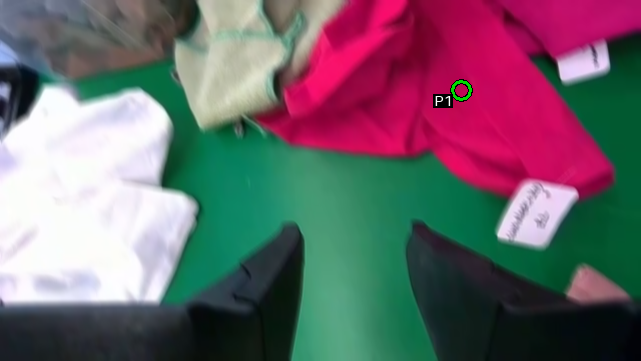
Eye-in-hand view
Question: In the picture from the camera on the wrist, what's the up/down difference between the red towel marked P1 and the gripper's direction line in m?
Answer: 0.038 metres up in the wrist view.

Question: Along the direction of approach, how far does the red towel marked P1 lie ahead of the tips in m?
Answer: 0.167 metres in the pointing direction.

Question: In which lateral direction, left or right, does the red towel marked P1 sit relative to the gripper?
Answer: Right, that's it.

